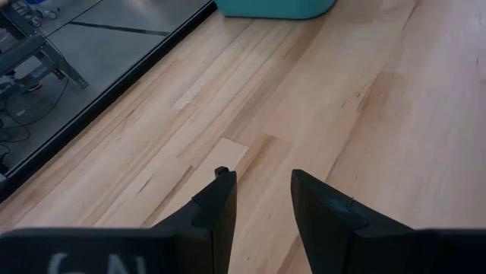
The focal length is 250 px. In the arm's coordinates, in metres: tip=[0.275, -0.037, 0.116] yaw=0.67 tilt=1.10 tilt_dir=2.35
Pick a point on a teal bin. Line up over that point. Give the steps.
Teal bin: pixel (306, 11)
Spot straight below the gripper: (291, 266)
Gap right in the picture ~ 0.080 m
Gap up in the picture ~ 0.397 m
Picture right, in the arm's axes = (cos(yaw), sin(yaw)) = (cos(0.67), sin(0.67)) = (0.784, 0.621)
Picture up, in the arm's axes = (-sin(yaw), cos(yaw)) = (-0.621, 0.784)
Move = gap right * picture right + gap up * picture up = 0.080 * (0.784, 0.621) + 0.397 * (-0.621, 0.784) = (-0.184, 0.361) m
Target = tip + move = (0.275, -0.037) + (-0.184, 0.361) = (0.091, 0.324) m
Distance to move = sqrt((-0.184)**2 + 0.361**2) = 0.405 m
Lined up already (within 0.02 m)? 0.405 >= 0.02, so no
